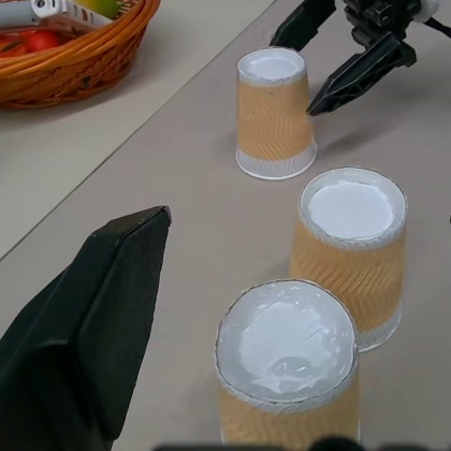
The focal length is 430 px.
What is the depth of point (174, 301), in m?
0.260
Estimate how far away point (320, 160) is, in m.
0.347
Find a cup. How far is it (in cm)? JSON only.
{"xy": [350, 235], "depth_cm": 19.4}
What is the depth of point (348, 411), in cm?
16.0
